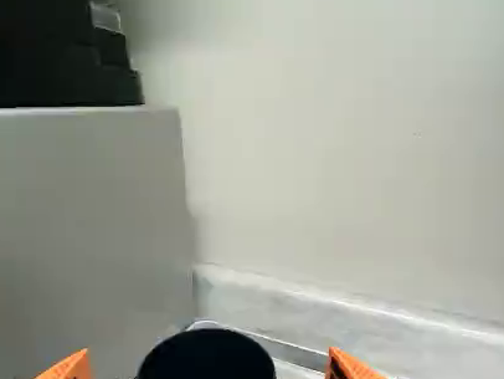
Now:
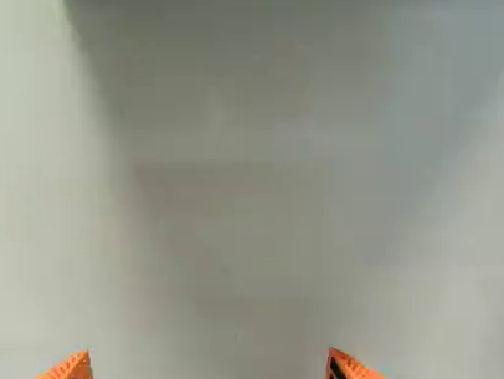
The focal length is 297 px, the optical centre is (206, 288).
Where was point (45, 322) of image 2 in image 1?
[328, 189]
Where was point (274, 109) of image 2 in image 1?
out of view
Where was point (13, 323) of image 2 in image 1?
[287, 191]
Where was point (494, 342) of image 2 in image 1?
out of view
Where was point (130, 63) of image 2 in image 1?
out of view
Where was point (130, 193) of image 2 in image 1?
out of view
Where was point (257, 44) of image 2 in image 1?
out of view
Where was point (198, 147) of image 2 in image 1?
out of view
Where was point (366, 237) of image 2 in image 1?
out of view
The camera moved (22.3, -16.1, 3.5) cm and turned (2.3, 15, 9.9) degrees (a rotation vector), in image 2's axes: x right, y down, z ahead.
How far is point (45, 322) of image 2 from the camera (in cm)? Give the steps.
Match in image 1: (328, 189)
Lens distortion: small
Corrected for the turn = (328, 189) rotated by (-2.3, -15, -9.9) degrees = (228, 196)
Disparity in x = 228 − 45 = 183 px
Pixels from centre = 228 − 206 = 22 px
Depth = (focal length × move right − pixels from centre × move ahead) ÷ disparity = (297 × 22.3 − 22 × 3.5) ÷ 183 = (6623.1 − 77) ÷ 183 = 6546.1 ÷ 183 = 35.8 cm
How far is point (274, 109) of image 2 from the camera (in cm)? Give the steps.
Match in image 1: out of view, so can't triangulate
Estimated depth ≈ 20.7 cm
